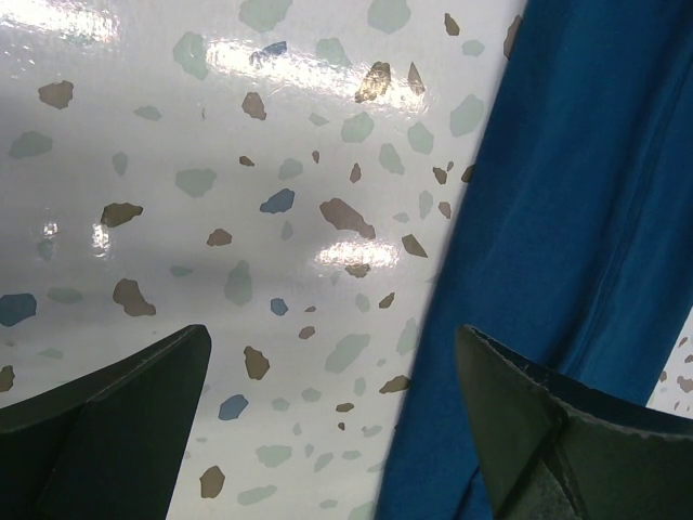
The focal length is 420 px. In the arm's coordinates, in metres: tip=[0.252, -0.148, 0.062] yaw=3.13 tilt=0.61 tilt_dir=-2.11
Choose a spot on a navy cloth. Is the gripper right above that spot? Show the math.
Navy cloth: pixel (563, 217)
Where the gripper would land: (296, 281)
Offset right in the picture ≈ 0.147 m
Offset up in the picture ≈ 0.023 m
Picture right, in the arm's axes = (cos(yaw), sin(yaw)) = (cos(3.13), sin(3.13)) = (-1.000, 0.012)
Picture up, in the arm's axes = (-sin(yaw), cos(yaw)) = (-0.012, -1.000)
Move = offset right × picture right + offset up × picture up = 0.147 × (-1.000, 0.012) + 0.023 × (-0.012, -1.000) = (-0.147, -0.021) m
Target = tip + move = (0.252, -0.148) + (-0.147, -0.021) = (0.105, -0.169) m
Length of the move = √((-0.147)² + (-0.021)²) = 0.148 m
Lined up (within 0.02 m)? 0.148 ≥ 0.02, so no
